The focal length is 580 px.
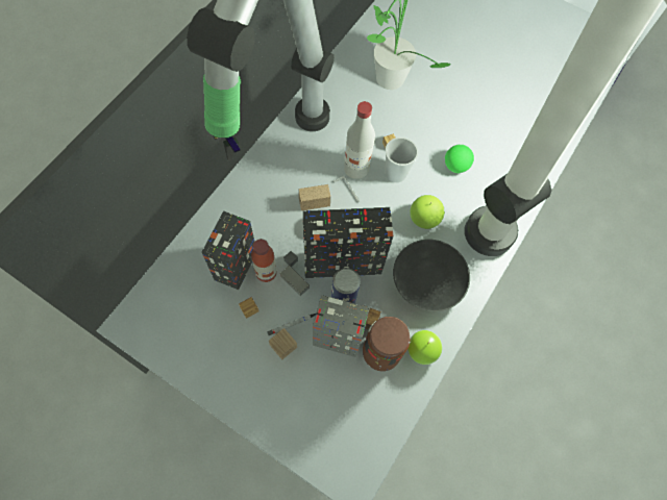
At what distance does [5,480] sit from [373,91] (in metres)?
1.595

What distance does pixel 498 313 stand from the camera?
2.034 m

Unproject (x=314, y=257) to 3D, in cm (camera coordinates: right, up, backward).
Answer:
(-3.8, -1.5, -114.9)

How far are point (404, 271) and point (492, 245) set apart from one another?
19.8 cm

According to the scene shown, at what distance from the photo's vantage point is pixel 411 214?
4.201 feet

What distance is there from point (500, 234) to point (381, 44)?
0.544 meters

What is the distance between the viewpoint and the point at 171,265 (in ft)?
4.119

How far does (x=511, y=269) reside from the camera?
2100 millimetres

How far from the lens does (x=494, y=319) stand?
202.5 cm

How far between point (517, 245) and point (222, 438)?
111.2 cm

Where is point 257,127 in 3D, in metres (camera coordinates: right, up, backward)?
(-0.213, 0.346, -1.636)

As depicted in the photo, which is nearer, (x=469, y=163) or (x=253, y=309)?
(x=253, y=309)

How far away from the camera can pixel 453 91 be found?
1.463 m

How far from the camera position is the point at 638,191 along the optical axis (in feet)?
7.364

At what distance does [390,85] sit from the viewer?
4.721ft

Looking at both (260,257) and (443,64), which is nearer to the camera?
(260,257)

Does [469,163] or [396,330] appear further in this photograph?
[469,163]

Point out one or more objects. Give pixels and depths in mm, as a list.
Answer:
- bottle (264, 260): 1147 mm
- can (345, 284): 1110 mm
- box (339, 325): 1052 mm
